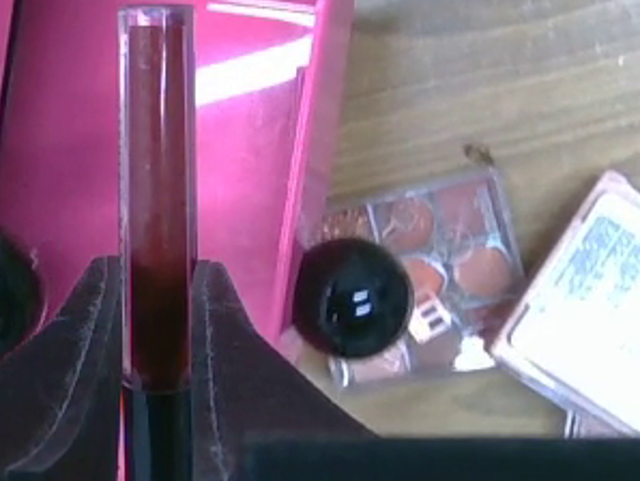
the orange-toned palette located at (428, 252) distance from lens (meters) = 0.293
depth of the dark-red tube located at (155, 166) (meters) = 0.131
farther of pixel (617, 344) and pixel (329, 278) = pixel (617, 344)
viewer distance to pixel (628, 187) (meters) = 0.280
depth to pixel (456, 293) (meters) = 0.291
